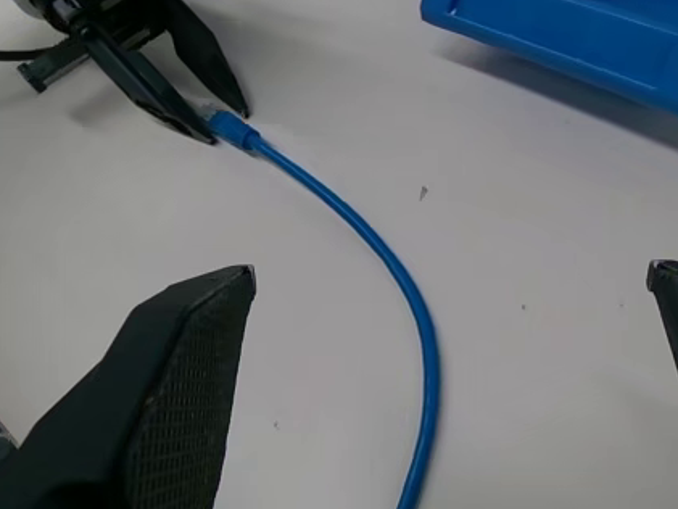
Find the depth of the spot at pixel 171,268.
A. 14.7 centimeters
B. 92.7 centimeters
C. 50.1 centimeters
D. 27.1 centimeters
D.

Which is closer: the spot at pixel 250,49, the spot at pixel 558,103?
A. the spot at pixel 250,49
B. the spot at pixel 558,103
B.

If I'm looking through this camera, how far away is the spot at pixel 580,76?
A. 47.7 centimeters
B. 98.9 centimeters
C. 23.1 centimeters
C.

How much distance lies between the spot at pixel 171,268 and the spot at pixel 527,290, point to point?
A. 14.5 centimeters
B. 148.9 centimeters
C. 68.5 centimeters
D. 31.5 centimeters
A.

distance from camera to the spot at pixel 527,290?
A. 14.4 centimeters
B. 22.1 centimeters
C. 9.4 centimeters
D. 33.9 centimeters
B.

